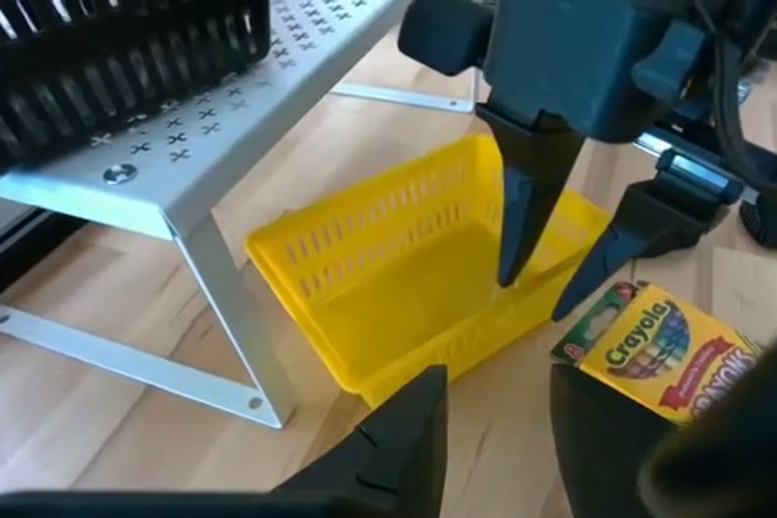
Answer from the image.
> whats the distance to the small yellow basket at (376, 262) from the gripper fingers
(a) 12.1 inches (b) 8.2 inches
b
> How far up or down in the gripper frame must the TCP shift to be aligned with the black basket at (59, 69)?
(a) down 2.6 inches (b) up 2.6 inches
b
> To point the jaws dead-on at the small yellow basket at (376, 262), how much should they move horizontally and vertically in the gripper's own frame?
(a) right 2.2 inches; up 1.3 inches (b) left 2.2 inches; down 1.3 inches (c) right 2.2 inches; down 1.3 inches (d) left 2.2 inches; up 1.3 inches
b
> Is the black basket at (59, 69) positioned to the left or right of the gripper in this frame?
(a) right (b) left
b
